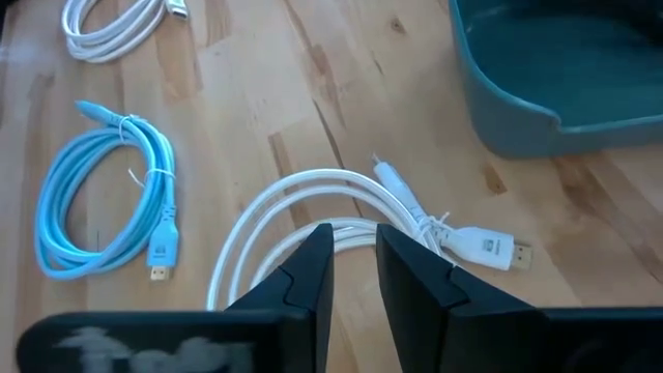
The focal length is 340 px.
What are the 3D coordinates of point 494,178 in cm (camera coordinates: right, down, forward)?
(10.0, -0.4, 20.4)

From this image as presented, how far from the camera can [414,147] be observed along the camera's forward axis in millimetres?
226

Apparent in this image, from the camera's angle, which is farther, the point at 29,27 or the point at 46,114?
the point at 29,27

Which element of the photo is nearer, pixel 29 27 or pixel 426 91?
pixel 426 91

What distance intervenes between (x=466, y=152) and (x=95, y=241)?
0.298m

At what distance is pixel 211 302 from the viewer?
0.740 feet

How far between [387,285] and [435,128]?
155 millimetres

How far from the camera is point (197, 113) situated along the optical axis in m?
0.296

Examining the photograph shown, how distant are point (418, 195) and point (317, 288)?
0.525ft

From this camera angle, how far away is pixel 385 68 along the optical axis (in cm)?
25.6

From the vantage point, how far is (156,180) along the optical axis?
26.0 cm

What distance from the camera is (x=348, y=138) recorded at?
0.243m

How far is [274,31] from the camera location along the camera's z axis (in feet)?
0.999

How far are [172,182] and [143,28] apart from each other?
0.206 m

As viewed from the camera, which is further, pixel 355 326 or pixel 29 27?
pixel 29 27

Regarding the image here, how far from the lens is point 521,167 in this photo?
20.2cm

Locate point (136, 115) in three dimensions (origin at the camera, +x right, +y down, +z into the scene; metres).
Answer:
(-0.179, -0.065, 0.308)

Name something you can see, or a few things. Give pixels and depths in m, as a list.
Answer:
- coil (300, 197): 0.233 m
